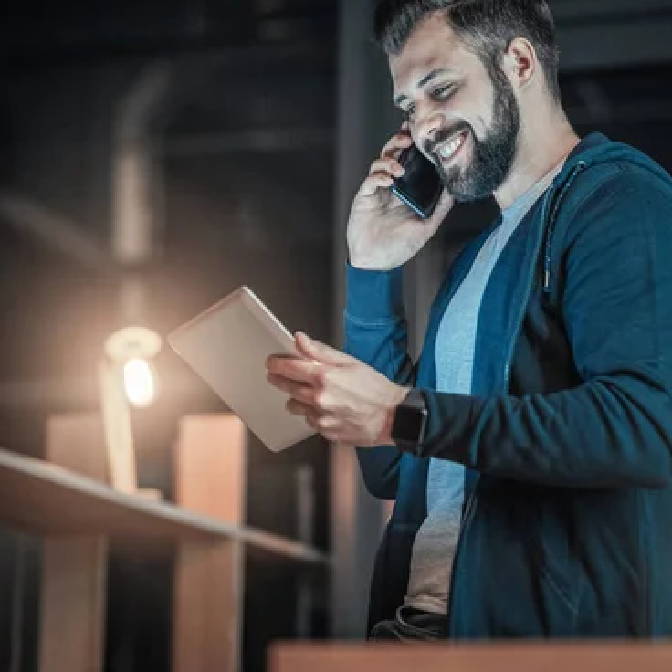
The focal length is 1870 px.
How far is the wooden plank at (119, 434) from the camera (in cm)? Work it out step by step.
Edges: (108, 359), (125, 493)
Real size ≈ 26.1 cm
Apparent size = √((125 - 108)² + (493 - 359)²) = 135 px
Depth = focal length · real size / apparent size = 1870 · 26.1 / 135 = 361.5 cm
